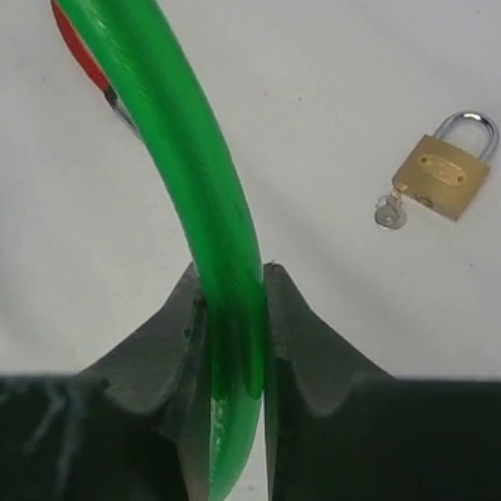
how wide would u say the padlock is
In millimetres, please. A rough figure will do.
46 millimetres
